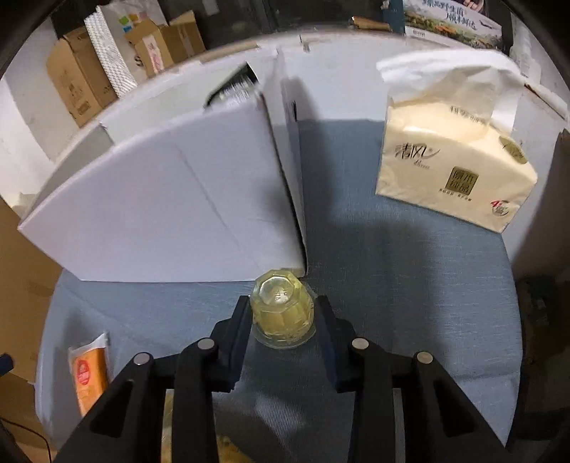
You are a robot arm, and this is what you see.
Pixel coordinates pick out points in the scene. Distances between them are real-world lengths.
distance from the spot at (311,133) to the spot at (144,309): 263 mm
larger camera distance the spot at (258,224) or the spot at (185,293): the spot at (185,293)
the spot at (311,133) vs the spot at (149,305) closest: the spot at (149,305)
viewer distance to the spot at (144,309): 157 mm
